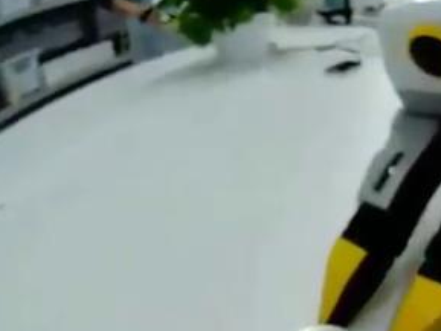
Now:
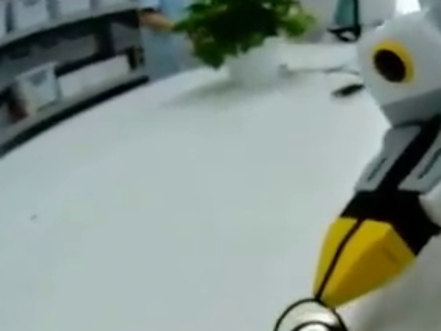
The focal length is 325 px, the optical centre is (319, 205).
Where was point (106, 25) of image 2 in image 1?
[90, 10]
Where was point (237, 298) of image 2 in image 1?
[228, 305]
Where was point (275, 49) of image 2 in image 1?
[264, 26]
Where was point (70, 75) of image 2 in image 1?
[55, 62]
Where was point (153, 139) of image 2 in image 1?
[133, 120]
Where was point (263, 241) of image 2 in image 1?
[257, 232]
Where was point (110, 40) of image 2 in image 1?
[95, 25]
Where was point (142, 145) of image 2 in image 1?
[121, 126]
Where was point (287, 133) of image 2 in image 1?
[281, 109]
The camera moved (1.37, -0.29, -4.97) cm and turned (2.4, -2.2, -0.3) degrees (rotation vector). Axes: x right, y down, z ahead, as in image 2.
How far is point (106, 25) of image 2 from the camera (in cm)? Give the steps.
Match in image 1: (90, 10)
Lens distortion: too large to triangulate
Depth by eye ≈ 198.9 cm
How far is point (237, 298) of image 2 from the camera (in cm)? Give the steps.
Match in image 1: (228, 305)
Lens distortion: too large to triangulate
Depth by eye ≈ 21.9 cm
